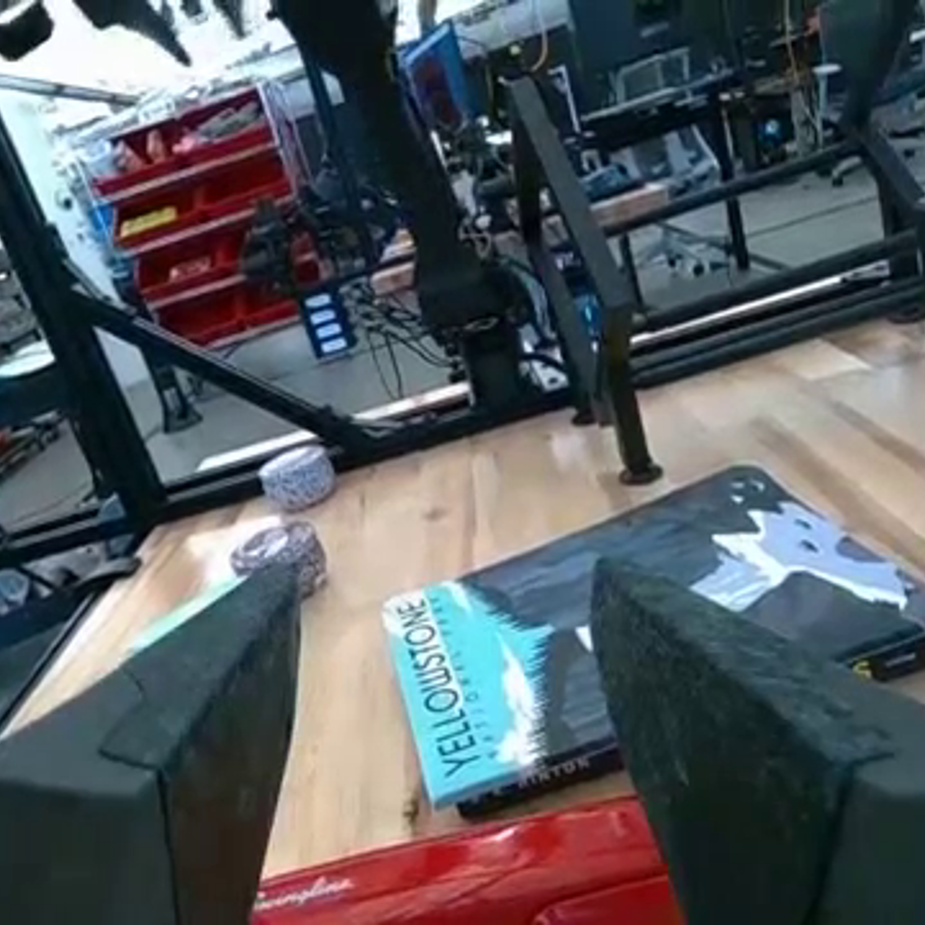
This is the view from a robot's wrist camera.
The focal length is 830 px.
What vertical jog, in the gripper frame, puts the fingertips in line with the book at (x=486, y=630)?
Down 6.5 inches
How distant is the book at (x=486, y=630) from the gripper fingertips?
Roughly 12.0 inches
